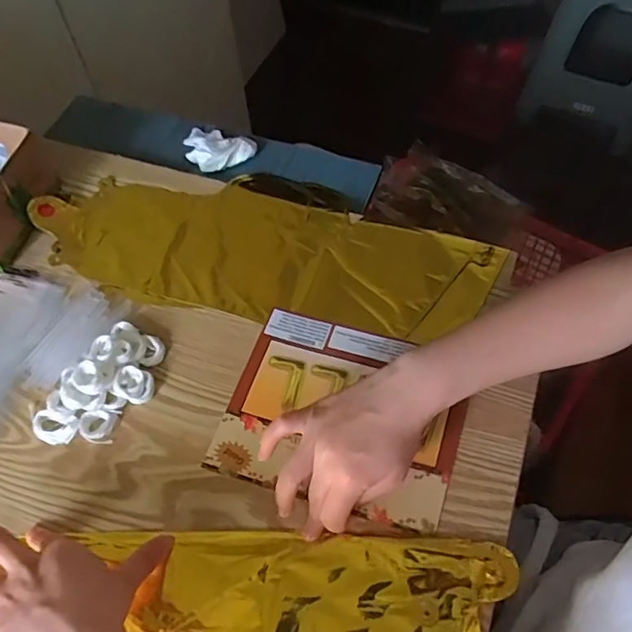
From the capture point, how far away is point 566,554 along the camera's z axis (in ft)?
1.624

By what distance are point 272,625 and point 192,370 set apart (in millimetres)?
224

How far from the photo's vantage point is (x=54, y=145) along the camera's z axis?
666 millimetres

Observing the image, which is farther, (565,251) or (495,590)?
(565,251)

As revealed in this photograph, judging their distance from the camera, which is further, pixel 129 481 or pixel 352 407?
pixel 129 481

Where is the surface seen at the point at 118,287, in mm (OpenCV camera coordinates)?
(-192, -26, 555)

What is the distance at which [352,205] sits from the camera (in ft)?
2.055

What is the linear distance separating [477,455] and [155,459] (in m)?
0.265

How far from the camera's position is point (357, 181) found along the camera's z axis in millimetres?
656

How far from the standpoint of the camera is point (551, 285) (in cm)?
38.0

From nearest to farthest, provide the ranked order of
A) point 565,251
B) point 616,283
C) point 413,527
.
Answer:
point 616,283 → point 413,527 → point 565,251

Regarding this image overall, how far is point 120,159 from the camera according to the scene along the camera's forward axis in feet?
2.148

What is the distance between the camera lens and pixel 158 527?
1.384 ft

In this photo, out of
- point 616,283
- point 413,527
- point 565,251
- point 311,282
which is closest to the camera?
point 616,283

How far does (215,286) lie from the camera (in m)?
0.549

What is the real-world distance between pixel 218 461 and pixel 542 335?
26.9 cm

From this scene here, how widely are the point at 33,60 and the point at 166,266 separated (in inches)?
23.57

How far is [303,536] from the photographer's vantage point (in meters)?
0.411

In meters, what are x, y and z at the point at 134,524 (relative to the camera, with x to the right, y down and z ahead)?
(-0.141, 0.163, 0.425)

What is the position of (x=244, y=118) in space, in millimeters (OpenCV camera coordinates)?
(-209, -579, 1714)

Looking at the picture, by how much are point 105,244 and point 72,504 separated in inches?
10.34

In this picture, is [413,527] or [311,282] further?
[311,282]

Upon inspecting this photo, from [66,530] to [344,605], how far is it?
0.222m
